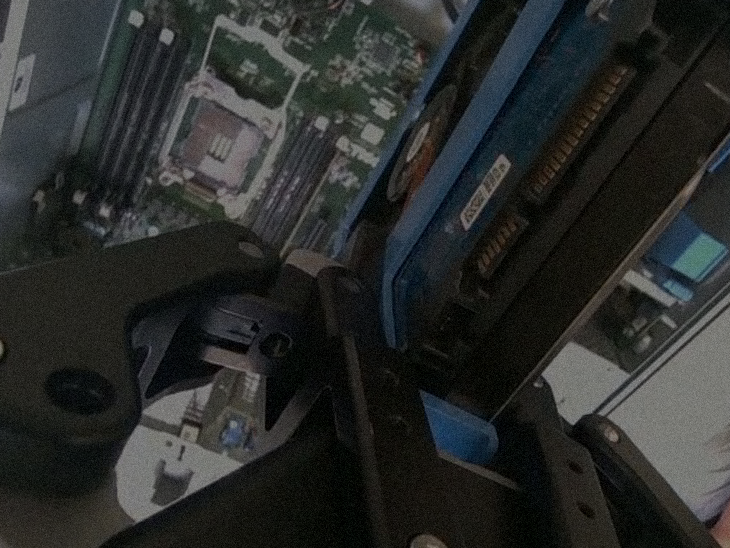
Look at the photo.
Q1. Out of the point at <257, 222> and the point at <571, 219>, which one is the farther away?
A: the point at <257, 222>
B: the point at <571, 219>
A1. A

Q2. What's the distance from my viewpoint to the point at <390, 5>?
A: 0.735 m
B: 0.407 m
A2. B

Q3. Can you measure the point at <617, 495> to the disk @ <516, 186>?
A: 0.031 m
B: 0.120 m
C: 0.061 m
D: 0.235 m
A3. C

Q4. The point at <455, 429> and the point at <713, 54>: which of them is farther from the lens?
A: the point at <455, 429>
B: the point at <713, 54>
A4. A

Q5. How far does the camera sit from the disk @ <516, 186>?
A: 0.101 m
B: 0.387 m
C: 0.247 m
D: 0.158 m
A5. A

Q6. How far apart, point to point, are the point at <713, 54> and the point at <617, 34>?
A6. 0.015 m

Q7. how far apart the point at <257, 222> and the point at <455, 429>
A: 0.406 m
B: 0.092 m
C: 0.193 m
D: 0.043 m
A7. A

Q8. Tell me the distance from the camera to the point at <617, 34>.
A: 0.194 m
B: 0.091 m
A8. B

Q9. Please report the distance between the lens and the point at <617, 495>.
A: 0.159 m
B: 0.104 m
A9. B

